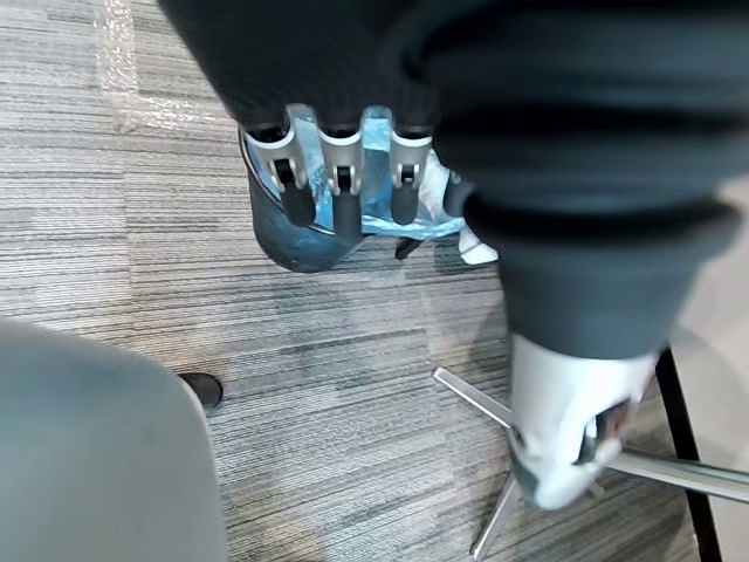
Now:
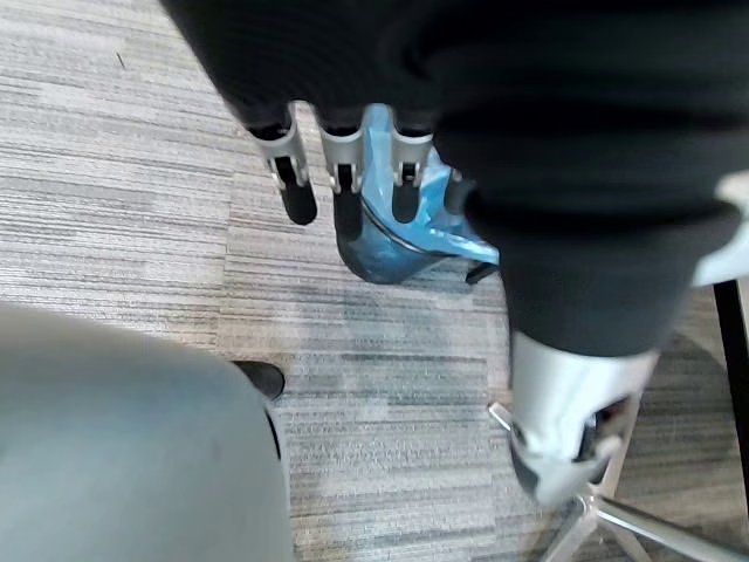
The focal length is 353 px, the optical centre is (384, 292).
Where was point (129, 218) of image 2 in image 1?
[7, 241]
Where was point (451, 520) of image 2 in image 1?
[413, 484]
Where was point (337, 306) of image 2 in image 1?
[267, 301]
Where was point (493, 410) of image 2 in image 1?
[438, 375]
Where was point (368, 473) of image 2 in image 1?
[326, 460]
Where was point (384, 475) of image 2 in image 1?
[343, 458]
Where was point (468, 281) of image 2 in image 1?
[398, 257]
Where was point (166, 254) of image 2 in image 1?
[59, 275]
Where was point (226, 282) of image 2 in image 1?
[136, 295]
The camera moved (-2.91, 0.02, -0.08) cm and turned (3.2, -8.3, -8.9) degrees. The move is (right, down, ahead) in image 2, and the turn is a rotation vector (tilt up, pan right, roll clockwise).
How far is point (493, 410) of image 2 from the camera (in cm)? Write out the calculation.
Match in image 1: (438, 375)
Lens distortion: small
Without the rotation = (438, 375) rotated by (-3.2, 8.3, 8.9) degrees = (477, 411)
Parallax in x = 477 − 493 = -16 px
Pixels from centre = 477 − 384 = 93 px
Depth = (focal length × move right − pixels from centre × move ahead) ÷ parallax = (353 × (-2.91) − 93 × (-0.08)) ÷ (-16) = (-1027.23 − (-7.44)) ÷ (-16) = -1019.79 ÷ (-16) = 63.7 cm
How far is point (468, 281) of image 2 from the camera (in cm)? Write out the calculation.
Match in image 1: (398, 257)
Lens distortion: small
Without the rotation = (398, 257) rotated by (-3.2, 8.3, 8.9) degrees = (453, 283)
Parallax in x = 453 − 468 = -15 px
Pixels from centre = 453 − 384 = 69 px
Depth = (focal length × move right − pixels from centre × move ahead) ÷ parallax = (353 × (-2.91) − 69 × (-0.08)) ÷ (-15) = (-1027.23 − (-5.52)) ÷ (-15) = -1021.71 ÷ (-15) = 68.1 cm
